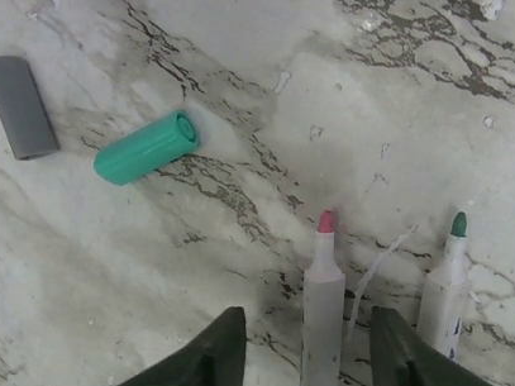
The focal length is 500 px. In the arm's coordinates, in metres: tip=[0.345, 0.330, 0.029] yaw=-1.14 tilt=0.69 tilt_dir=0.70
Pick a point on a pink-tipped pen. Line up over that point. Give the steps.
Pink-tipped pen: pixel (328, 220)
Spot straight below the gripper: (311, 314)
Offset right in the image ≈ 0.004 m
Offset up in the image ≈ 0.029 m
Image right, in the arm's axes = (cos(yaw), sin(yaw)) = (cos(-1.14), sin(-1.14)) = (0.418, -0.909)
Image up, in the arm's axes = (-sin(yaw), cos(yaw)) = (0.909, 0.418)
Move = offset right * image right + offset up * image up = 0.004 * (0.418, -0.909) + 0.029 * (0.909, 0.418) = (0.028, 0.008) m
Goal = tip + move = (0.345, 0.330) + (0.028, 0.008) = (0.373, 0.338) m
Length of the move = sqrt(0.028^2 + 0.008^2) = 0.029 m
Lined up before the move (within 0.02 m)? 0.029 >= 0.02, so no
